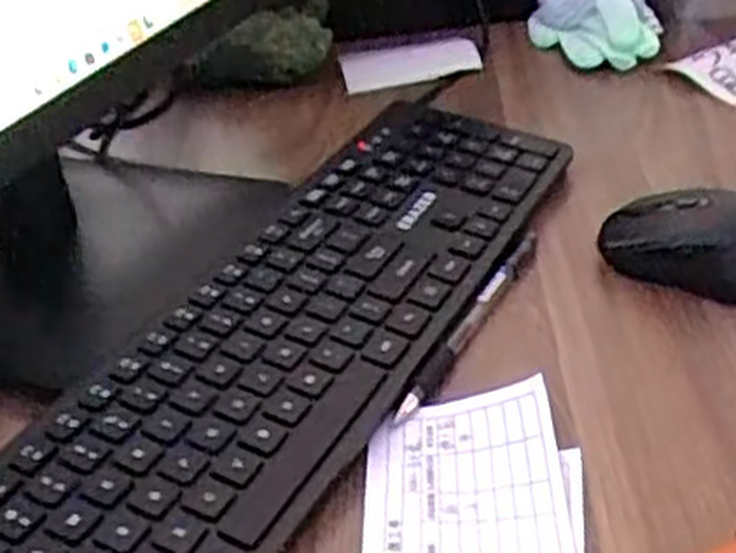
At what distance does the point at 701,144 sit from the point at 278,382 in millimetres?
328

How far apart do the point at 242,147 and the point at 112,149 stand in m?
0.097

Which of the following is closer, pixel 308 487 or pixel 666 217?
pixel 308 487

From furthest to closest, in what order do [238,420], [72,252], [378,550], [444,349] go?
[72,252], [444,349], [238,420], [378,550]

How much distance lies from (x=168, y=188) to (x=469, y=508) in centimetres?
30.8

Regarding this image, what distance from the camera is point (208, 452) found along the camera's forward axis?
15.84 inches

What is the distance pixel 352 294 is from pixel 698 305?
0.170 meters

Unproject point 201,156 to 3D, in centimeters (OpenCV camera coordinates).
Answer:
(-12.3, -8.8, 73.8)

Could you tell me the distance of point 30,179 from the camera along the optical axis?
0.522m

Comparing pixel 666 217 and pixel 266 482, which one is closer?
pixel 266 482

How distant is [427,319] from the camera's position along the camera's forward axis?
47.2 centimetres

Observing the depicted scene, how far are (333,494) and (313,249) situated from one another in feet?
0.516

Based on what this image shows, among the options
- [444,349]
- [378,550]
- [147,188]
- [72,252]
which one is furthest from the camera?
[147,188]

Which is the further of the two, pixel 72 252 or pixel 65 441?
pixel 72 252

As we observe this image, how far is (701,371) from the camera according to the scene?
0.451m

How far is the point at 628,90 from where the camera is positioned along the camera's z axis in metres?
0.685

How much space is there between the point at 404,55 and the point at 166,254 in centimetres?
30.2

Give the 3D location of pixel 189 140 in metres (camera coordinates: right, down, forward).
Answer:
(-0.128, -0.098, 0.720)

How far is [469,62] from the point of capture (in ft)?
2.500

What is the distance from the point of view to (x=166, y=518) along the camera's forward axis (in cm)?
37.5

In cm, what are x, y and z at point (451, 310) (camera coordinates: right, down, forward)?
(4.0, 1.6, 48.0)

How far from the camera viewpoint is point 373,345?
1.501ft

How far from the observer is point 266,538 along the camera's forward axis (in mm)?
373
